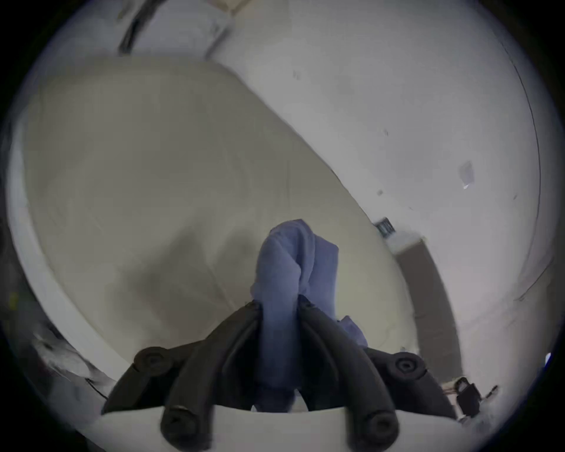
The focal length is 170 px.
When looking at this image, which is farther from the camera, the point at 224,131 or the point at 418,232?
the point at 418,232

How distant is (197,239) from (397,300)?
959 millimetres

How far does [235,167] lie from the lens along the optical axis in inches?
13.06

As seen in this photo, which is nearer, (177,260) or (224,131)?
(177,260)

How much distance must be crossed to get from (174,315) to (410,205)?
1.458 meters

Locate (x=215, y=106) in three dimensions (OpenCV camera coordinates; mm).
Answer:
(-206, -370, 398)

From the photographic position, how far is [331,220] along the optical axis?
0.556m

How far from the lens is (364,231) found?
0.845 meters

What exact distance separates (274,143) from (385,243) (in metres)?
1.176

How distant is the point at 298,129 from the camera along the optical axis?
0.969 metres

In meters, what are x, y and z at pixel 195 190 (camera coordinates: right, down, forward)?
(-0.138, -0.057, 0.237)

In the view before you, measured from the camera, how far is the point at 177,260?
176 millimetres

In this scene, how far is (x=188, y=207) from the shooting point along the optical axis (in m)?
0.217

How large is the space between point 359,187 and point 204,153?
1.082m

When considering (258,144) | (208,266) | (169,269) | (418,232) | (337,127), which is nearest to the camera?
(169,269)

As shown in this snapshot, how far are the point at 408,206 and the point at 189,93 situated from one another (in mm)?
1465

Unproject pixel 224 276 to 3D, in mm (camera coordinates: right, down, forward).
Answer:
(-79, 68, 212)

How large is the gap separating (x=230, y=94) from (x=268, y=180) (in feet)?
1.602

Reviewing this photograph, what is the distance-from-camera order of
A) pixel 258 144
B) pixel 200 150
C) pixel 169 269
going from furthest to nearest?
pixel 258 144
pixel 200 150
pixel 169 269

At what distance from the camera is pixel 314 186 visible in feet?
2.018

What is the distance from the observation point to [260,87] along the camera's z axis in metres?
0.839

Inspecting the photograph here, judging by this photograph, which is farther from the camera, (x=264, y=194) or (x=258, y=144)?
(x=258, y=144)

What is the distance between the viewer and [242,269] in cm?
23.6
